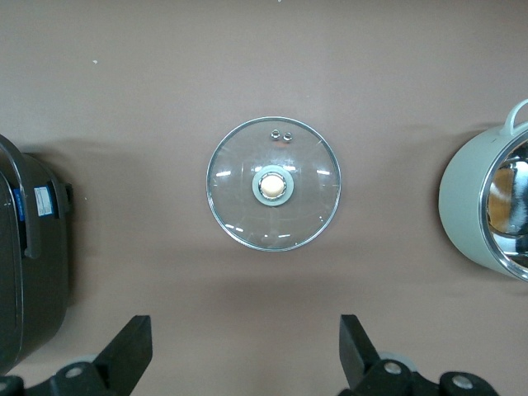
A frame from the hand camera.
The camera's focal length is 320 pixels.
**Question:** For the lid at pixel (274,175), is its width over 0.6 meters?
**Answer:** no

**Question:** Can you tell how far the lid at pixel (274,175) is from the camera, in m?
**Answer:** around 0.533 meters

